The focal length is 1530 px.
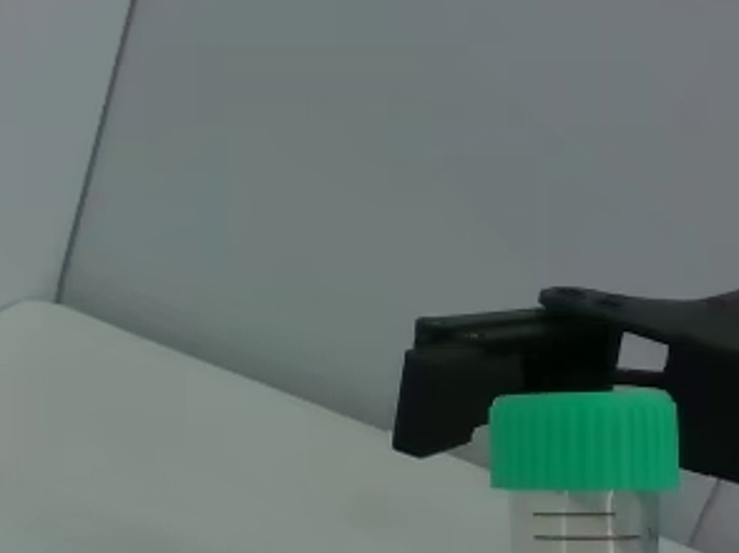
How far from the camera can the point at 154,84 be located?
0.854 metres

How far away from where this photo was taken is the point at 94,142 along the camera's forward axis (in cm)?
86.1

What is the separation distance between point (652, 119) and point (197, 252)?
254 millimetres

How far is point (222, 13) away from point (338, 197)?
0.382 ft

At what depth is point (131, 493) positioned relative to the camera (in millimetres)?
669

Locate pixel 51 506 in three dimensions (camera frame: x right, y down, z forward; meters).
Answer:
(-0.134, 0.097, 0.632)

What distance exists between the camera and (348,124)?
2.751ft

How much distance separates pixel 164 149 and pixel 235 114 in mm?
46

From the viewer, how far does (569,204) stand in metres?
0.825

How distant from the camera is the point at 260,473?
2.417ft

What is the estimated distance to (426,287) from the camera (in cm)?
84.7

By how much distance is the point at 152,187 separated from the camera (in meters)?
0.866

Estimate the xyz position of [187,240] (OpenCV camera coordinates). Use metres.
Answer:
(-0.103, -0.021, 0.867)

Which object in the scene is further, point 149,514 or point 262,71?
point 262,71

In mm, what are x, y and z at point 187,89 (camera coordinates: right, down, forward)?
(-100, -103, 852)

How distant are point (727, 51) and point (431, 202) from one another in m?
0.163

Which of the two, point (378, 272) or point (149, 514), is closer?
point (149, 514)

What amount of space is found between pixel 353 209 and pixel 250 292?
0.076m

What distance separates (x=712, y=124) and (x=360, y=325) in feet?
0.685

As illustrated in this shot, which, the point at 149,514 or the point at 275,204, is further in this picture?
the point at 275,204

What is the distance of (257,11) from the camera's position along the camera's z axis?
0.837m
